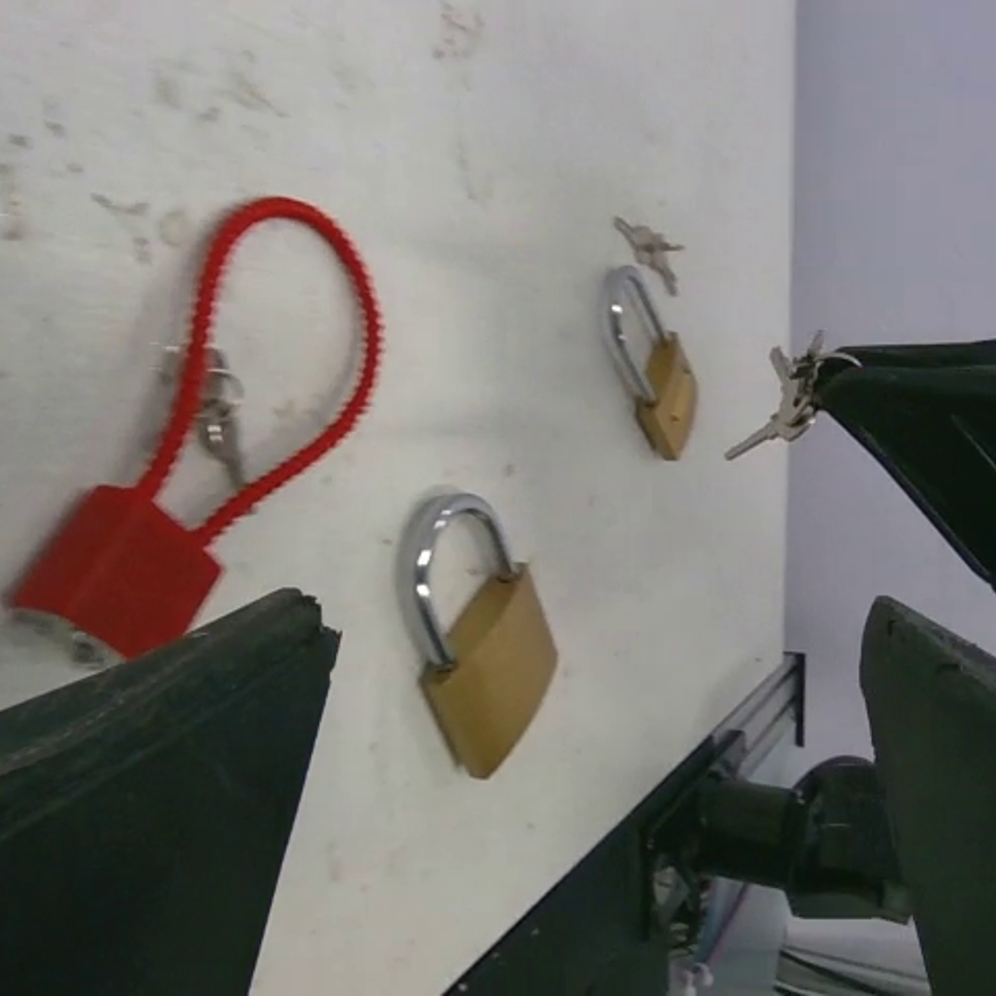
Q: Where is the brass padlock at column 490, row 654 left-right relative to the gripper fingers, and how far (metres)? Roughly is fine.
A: Roughly 0.04 metres left.
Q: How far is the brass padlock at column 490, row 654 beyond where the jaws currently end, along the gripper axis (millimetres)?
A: 85 millimetres or so.
